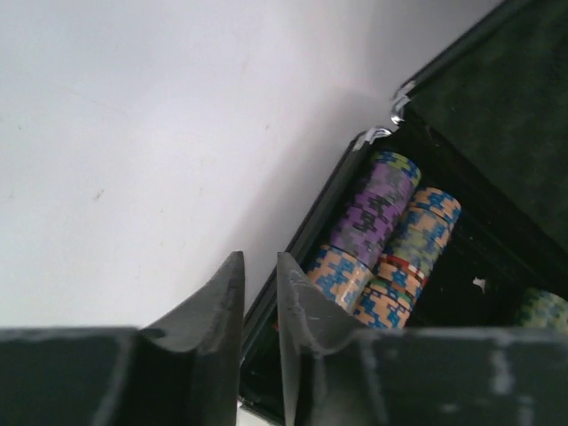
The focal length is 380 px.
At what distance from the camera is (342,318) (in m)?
0.08

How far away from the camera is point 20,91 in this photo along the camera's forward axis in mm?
217

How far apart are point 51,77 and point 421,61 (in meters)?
0.28

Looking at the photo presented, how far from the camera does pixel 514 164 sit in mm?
283

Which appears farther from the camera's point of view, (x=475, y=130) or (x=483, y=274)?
(x=483, y=274)

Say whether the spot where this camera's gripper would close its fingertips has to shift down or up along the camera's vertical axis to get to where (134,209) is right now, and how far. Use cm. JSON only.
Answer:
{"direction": "up", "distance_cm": 2.1}

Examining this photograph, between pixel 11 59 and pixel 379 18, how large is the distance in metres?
0.27

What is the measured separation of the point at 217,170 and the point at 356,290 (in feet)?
0.40

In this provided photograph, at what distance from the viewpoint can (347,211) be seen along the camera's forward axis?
10.16 inches

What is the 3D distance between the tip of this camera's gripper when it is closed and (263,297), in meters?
0.10

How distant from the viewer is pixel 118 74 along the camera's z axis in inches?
9.39

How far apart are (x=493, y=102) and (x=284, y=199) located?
0.495 ft

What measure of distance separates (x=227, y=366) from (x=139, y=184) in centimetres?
19.5

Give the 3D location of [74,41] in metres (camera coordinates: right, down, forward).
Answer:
(-0.130, -0.107, 0.229)

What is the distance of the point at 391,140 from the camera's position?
0.27 metres

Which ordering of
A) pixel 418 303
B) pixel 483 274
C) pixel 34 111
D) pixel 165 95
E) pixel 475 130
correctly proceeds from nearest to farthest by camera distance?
pixel 34 111 < pixel 165 95 < pixel 475 130 < pixel 418 303 < pixel 483 274

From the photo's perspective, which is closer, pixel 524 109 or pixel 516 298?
pixel 524 109

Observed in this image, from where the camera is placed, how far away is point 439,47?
1.114 feet

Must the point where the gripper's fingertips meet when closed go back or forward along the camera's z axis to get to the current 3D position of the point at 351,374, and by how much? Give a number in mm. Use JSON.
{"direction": "back", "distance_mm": 112}

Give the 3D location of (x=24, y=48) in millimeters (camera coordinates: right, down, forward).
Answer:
(-156, -99, 219)

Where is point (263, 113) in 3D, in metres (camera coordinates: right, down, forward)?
(-0.016, -0.072, 0.275)

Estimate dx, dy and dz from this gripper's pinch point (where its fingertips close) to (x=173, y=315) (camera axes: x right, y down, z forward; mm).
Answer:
(-16, 5, -64)

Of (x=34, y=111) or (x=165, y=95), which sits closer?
(x=34, y=111)

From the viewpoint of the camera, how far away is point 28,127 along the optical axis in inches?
8.59

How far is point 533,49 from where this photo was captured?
8.79 inches

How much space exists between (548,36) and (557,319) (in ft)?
0.72

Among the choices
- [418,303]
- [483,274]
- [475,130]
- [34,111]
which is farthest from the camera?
[483,274]
